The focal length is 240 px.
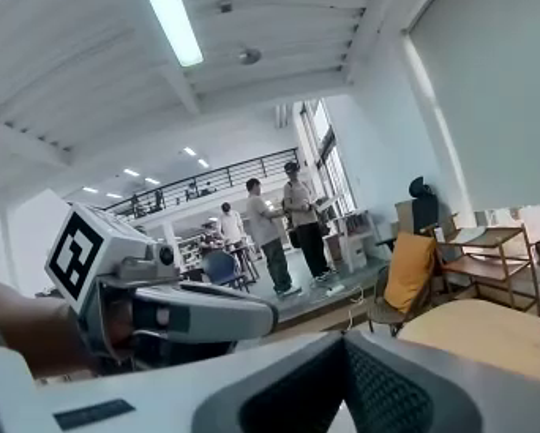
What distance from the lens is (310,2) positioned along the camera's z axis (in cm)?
166.2

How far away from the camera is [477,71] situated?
43.17 inches

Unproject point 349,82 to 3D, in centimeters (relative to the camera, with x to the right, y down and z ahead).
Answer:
(94.6, -176.3, 276.1)

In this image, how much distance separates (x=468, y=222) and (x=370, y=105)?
5.727ft

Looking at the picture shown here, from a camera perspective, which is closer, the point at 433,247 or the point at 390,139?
the point at 433,247

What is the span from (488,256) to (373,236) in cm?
172.3

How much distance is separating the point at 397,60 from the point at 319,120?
295.4 cm

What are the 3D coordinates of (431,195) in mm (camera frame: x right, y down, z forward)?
(1294, -182, 1632)

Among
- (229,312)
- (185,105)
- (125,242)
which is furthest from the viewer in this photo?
(185,105)

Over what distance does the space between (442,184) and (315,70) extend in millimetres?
2153

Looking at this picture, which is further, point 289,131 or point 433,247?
point 289,131

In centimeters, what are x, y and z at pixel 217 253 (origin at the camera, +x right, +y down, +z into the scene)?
(-71.6, 49.0, 331.2)

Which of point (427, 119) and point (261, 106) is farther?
point (261, 106)

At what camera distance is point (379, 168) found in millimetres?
2700

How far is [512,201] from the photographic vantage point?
110.6 cm

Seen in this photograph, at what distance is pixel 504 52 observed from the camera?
2.720 feet

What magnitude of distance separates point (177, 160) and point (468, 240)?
4787 mm

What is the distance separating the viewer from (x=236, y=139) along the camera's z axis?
4.64 meters

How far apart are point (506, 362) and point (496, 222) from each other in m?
1.75

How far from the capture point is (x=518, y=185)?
1022 millimetres

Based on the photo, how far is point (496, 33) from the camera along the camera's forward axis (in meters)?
0.83

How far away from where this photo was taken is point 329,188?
16.315ft

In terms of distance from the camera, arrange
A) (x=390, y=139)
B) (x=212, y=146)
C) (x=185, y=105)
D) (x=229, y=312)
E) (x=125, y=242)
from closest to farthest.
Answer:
(x=229, y=312)
(x=125, y=242)
(x=390, y=139)
(x=185, y=105)
(x=212, y=146)
